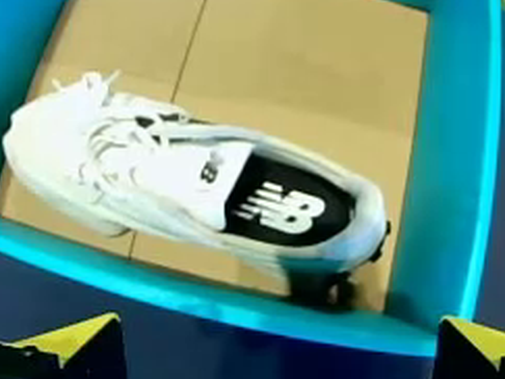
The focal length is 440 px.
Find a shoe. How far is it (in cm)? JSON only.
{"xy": [119, 161], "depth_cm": 25.9}
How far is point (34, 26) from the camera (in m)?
0.341
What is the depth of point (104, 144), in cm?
26.8
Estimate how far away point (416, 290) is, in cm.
27.9
